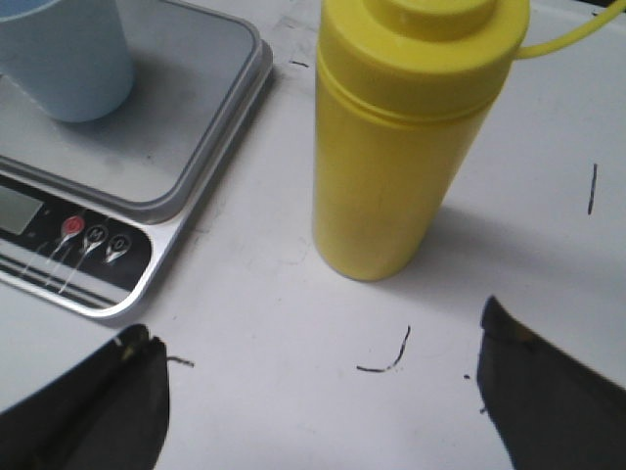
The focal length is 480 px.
Q: What depth would a depth sensor at the camera report for pixel (239, 314) (cm)? Round it. Digits only.
A: 26
Q: Determine the distance from pixel (237, 225) to pixel (139, 131). Measure in cm. Round it. Digits only.
A: 8
Q: Does pixel (139, 131) lie beyond 50 cm of the camera? Yes or no?
A: No
Q: Find the distance between pixel (384, 387) and the camera. Measure in cm. Round it. Digits only.
A: 25
Q: Range to pixel (237, 225) (cm)? Round it. Digits only.
A: 29
Q: How much is the distance from pixel (146, 431) to pixel (239, 314) (cm)? Round it. Digits only.
A: 16
Q: Could you estimate how far pixel (17, 77) is from the camera (cm)? Round it. Digits only.
A: 23
